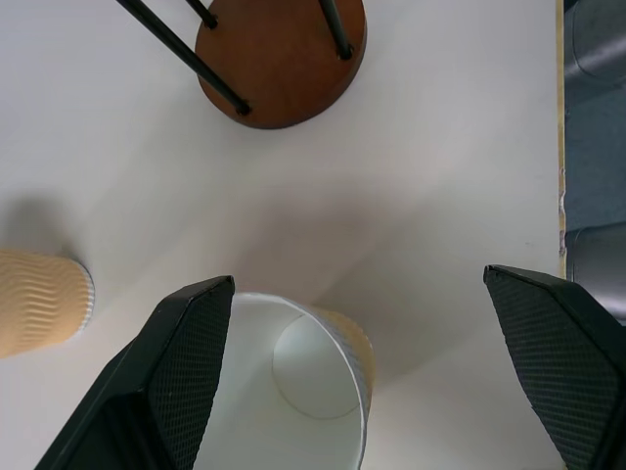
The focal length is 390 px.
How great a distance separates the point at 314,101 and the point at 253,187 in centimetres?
5.9

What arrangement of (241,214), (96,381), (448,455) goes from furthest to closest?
(241,214) → (448,455) → (96,381)

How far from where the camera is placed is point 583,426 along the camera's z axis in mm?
65

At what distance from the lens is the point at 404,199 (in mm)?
201

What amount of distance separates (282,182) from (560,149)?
14.2 cm

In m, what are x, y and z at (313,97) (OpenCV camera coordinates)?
(0.000, -0.077, 0.212)

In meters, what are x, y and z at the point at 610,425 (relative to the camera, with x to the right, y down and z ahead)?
(0.048, 0.030, 0.061)

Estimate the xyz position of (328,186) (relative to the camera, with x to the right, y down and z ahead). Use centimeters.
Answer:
(0.8, -2.8, 21.3)

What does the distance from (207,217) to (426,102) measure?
0.461 feet

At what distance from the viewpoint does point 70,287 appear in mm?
233

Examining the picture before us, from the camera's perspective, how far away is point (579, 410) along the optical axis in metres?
0.066

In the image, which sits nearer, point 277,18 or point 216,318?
point 216,318

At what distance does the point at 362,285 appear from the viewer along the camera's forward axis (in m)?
0.204

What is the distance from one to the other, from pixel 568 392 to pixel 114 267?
0.255 metres

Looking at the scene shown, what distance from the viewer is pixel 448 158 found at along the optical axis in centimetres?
19.6

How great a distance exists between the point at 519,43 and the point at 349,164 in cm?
10.4

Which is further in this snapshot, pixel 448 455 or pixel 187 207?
pixel 187 207

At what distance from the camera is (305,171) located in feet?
0.713

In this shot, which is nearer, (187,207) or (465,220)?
(465,220)

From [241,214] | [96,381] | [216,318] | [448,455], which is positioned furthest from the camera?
[241,214]

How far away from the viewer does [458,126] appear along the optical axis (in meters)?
0.196

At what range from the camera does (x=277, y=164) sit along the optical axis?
22.2 centimetres

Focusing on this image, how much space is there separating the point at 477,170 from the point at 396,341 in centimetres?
9.5
